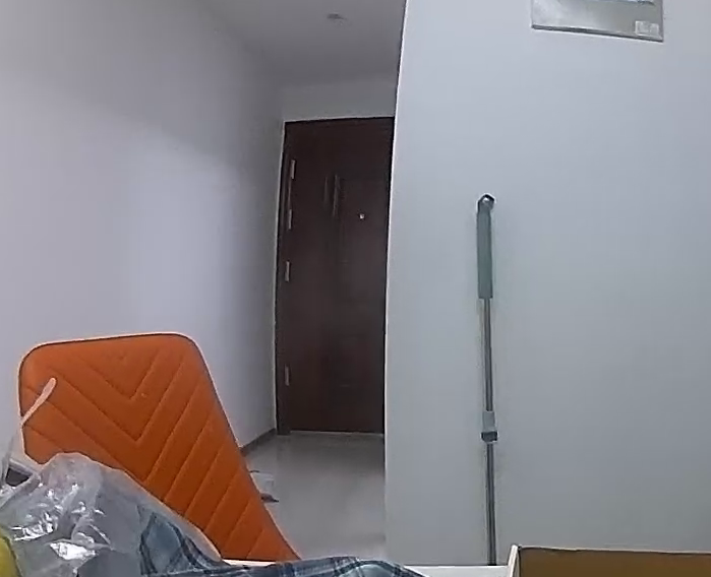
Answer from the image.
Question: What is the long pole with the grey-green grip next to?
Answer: It is upright against the white wall on the right.

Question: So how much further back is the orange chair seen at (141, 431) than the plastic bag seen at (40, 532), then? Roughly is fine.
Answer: 63 centimeters

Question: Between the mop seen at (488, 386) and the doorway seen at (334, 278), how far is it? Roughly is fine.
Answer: 283 centimeters

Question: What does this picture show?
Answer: It shows a white-walled room with a chair back, a clear plastic bag and plaid fabric in front, a long pole against the wall, and a dark door at the back.

